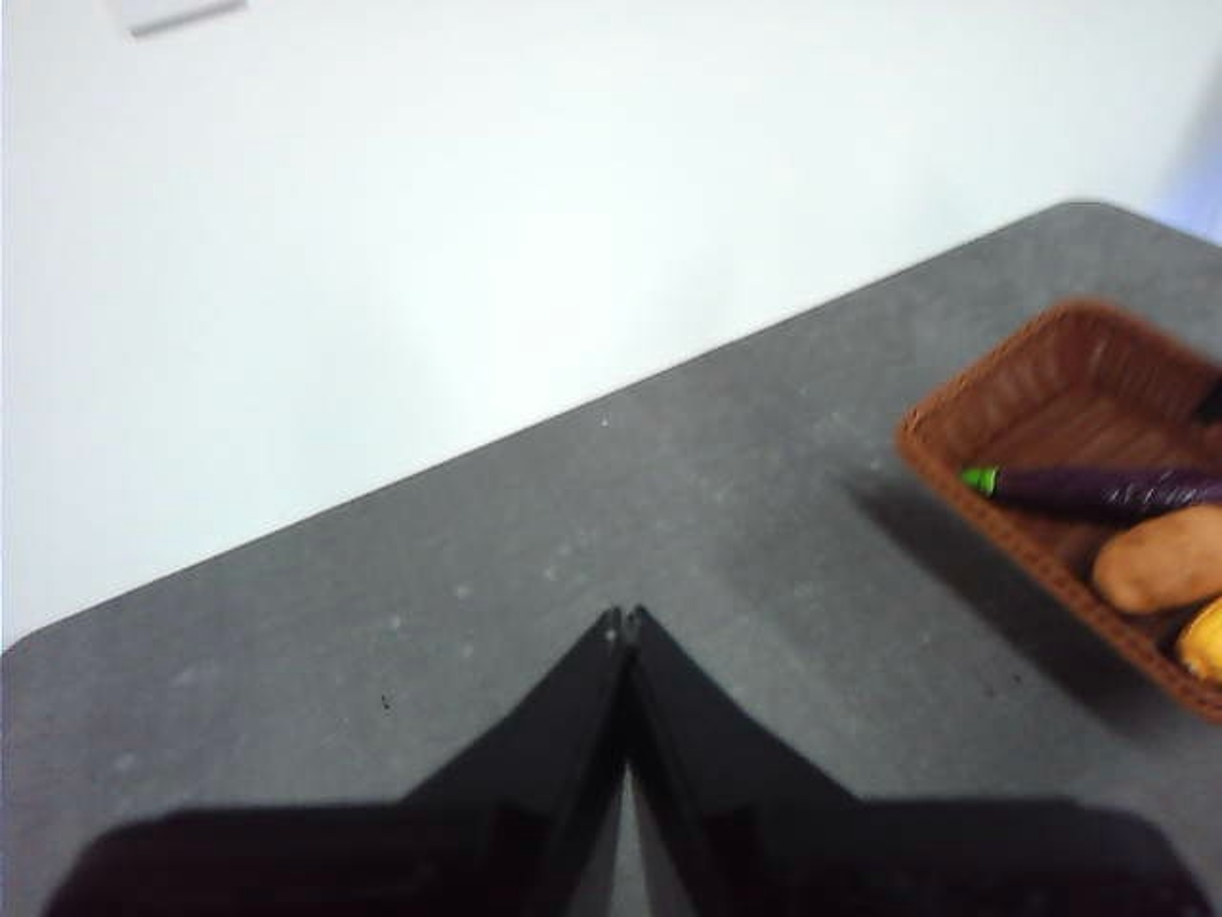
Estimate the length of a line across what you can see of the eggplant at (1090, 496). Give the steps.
True size ~ 3.3 cm
Edge pixels: (1090, 514), (1091, 468)
Size in pixels = sqrt((1091 - 1090)**2 + (514 - 468)**2) = 46 px
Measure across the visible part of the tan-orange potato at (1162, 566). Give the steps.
True size ~ 5.4 cm
Edge pixels: (1151, 521), (1173, 606)
Size in pixels = sqrt((1173 - 1151)**2 + (606 - 521)**2) = 88 px
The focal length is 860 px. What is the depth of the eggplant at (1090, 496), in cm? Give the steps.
Depth = focal length * true size / size in pixels = 860 * 3.3 / 46 = 61.7 cm
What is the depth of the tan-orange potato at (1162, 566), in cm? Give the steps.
Depth = focal length * true size / size in pixels = 860 * 5.4 / 88 = 52.8 cm
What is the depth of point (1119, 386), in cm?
69.1
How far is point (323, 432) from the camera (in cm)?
87.1
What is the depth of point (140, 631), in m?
0.83
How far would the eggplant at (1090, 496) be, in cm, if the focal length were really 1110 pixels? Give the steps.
Depth = focal length * true size / size in pixels = 1110 * 3.3 / 46 = 79.6 cm
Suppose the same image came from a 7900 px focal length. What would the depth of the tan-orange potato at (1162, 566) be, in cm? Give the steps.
Depth = focal length * true size / size in pixels = 7900 * 5.4 / 88 = 484.8 cm
